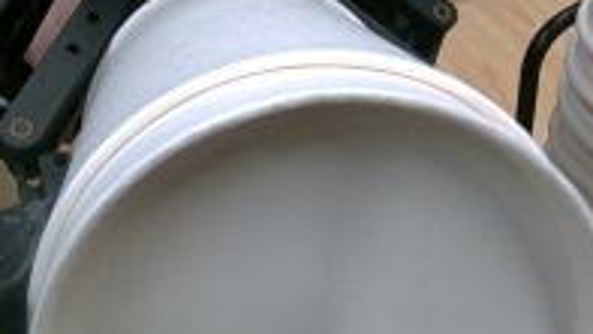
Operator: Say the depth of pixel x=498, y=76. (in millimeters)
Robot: 438 mm
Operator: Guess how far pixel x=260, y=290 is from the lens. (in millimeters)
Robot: 70 mm
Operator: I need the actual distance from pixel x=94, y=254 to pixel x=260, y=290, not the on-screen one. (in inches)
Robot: 0.7 in
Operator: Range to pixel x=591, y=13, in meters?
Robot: 0.207 m
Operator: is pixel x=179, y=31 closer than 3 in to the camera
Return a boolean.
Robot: false
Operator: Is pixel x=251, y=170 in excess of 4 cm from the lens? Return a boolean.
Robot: true
